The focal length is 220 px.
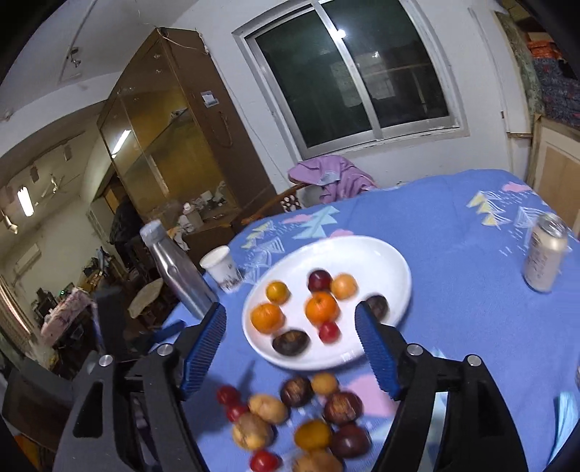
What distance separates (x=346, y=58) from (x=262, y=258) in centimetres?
131.5

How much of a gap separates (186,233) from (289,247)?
3.611ft

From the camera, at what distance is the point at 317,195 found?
4.690ft

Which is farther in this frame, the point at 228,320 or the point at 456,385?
the point at 228,320

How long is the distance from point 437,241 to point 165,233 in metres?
0.495

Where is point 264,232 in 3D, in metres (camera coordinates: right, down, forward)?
(-0.081, -0.043, 0.663)

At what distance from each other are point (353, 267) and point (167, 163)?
4.977ft

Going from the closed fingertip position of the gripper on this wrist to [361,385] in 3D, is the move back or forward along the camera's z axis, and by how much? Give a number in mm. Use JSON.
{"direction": "forward", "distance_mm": 76}

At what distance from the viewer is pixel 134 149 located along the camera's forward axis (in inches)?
50.83

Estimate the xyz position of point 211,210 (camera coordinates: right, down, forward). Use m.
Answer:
(-0.559, -0.257, 1.485)

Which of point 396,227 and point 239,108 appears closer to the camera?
point 396,227

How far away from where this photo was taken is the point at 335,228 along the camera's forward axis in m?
0.505

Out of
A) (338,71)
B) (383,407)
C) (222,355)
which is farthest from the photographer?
(338,71)

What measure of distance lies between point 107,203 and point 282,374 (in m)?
4.792

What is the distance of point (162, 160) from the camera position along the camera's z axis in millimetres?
1320

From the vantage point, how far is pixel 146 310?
4.975 ft

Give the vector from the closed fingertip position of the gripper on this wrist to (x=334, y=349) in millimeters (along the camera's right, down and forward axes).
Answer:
(52, 90, 125)

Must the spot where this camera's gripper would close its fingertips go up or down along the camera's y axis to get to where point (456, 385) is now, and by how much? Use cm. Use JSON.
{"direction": "down", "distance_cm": 1.9}

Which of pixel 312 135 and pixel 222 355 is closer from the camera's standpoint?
pixel 222 355

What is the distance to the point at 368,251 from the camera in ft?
1.187

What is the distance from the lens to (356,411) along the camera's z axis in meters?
0.169

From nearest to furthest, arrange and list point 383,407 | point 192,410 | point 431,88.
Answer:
1. point 383,407
2. point 192,410
3. point 431,88

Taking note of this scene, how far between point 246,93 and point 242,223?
0.907 metres

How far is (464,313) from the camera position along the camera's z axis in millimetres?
209

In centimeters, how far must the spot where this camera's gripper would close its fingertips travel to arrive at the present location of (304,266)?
29.0

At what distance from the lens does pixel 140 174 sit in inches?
57.33

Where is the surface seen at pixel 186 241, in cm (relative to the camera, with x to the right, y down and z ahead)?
(-71.7, -4.2, 140.6)
